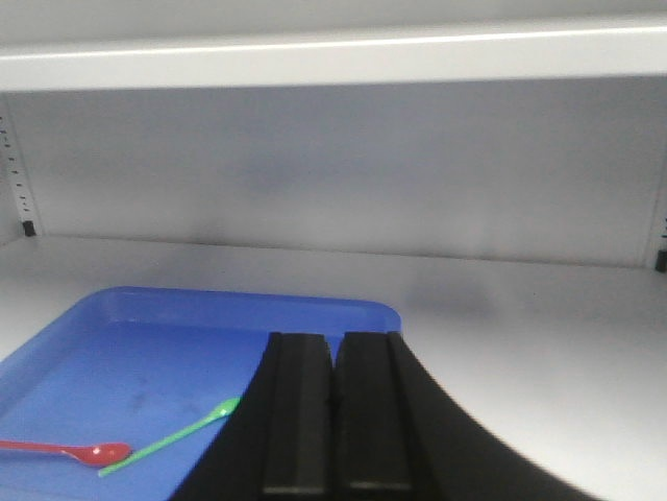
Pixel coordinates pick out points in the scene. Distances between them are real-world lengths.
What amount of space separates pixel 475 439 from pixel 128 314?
52.7 centimetres

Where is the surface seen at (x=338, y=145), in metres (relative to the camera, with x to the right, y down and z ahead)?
(0.008, -0.110, 0.641)

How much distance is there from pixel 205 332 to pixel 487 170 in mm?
367

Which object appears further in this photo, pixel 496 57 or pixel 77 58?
pixel 77 58

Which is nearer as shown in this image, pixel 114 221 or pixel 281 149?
pixel 281 149

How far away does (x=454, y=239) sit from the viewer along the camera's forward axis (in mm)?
655

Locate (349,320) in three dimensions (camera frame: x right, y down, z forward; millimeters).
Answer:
(17, 84, 497)

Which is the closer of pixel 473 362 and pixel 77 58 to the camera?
pixel 77 58

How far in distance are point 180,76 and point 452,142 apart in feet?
1.350

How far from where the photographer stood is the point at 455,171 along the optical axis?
2.034 ft

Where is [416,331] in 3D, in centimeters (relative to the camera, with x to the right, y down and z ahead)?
(8.4, 9.7, 51.0)

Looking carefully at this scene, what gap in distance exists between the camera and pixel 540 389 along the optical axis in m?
0.427

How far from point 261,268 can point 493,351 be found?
0.305 metres

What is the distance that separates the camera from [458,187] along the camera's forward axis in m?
0.627

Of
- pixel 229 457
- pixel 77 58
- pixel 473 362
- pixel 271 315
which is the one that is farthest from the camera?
pixel 271 315

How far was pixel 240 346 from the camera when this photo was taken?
0.494 meters

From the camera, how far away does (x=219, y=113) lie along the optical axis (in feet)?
2.165

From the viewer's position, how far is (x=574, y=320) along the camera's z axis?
51.5 cm

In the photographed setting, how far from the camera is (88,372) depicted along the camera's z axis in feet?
1.541

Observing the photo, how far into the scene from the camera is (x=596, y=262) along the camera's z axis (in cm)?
62.3

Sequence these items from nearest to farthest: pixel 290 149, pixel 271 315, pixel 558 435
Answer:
pixel 558 435 → pixel 271 315 → pixel 290 149

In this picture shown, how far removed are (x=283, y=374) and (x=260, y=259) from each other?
23.25 inches

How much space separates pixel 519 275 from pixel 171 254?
453mm
